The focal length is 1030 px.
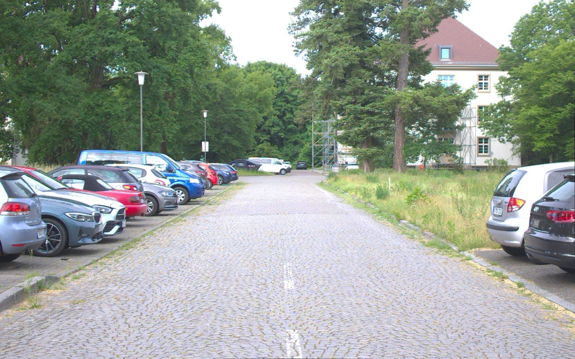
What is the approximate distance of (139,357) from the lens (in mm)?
8254

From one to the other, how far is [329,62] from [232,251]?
62.0 m

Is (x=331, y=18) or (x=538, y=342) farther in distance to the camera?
(x=331, y=18)

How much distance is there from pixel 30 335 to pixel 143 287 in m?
3.35

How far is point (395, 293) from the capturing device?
12.1m

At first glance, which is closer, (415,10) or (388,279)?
(388,279)

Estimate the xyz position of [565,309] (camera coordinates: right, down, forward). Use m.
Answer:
(3.13, 1.49, 11.49)

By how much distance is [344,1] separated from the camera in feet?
254

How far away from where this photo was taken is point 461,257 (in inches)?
689

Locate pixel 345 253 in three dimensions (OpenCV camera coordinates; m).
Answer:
(1.02, 1.30, 17.39)

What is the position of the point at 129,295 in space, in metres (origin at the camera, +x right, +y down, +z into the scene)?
(-1.84, 1.40, 12.12)

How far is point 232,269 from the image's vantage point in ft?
48.4

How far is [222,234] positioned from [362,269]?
7511mm

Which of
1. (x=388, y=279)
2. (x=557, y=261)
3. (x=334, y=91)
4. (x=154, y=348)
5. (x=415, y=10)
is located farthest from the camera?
(x=334, y=91)

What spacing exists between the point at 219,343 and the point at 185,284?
14.9 feet

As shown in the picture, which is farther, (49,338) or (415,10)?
(415,10)

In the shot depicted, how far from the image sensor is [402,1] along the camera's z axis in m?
74.5

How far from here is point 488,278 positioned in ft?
47.4

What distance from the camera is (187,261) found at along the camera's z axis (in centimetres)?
1611

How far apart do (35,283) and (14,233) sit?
7.20 feet

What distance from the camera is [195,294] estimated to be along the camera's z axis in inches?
480

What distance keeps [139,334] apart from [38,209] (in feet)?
19.2

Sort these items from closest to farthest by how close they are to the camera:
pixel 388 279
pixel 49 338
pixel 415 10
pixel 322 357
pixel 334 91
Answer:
pixel 322 357 < pixel 49 338 < pixel 388 279 < pixel 415 10 < pixel 334 91
